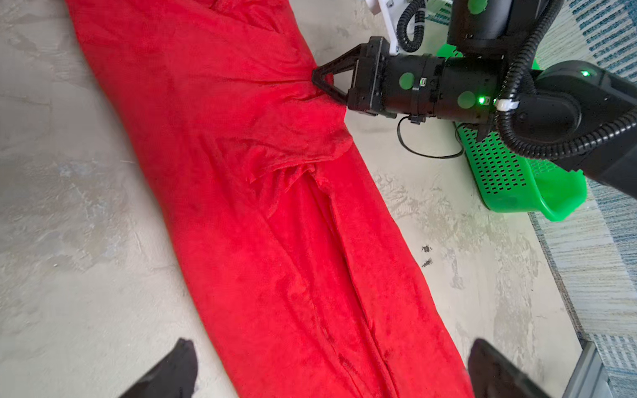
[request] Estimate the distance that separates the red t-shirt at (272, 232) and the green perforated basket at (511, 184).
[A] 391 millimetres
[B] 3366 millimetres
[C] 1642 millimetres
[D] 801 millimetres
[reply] A
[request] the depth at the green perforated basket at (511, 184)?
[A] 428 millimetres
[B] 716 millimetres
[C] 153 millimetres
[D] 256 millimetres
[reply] A
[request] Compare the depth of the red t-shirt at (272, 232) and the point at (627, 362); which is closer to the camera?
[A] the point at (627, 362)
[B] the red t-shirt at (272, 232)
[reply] B
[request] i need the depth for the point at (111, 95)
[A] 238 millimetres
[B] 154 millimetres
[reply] A
